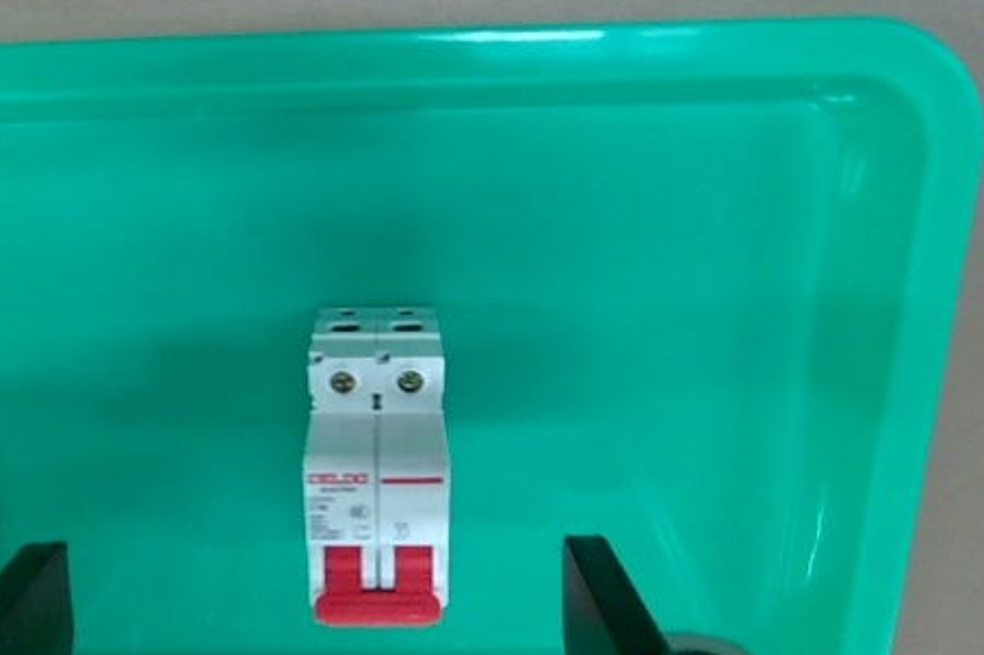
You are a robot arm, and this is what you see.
How wide does the breaker near (378, 445) measure?
[A] 3.5 centimetres [B] 0.9 centimetres [C] 1.7 centimetres [D] 6.8 centimetres
A
Estimate depth: the green tray near (46, 265).
[A] 51.5 centimetres [B] 25.6 centimetres
B
How far from the camera would you say the breaker near (378, 445) is?
[A] 10.1 centimetres [B] 20.8 centimetres [C] 4.9 centimetres [D] 42.9 centimetres
B
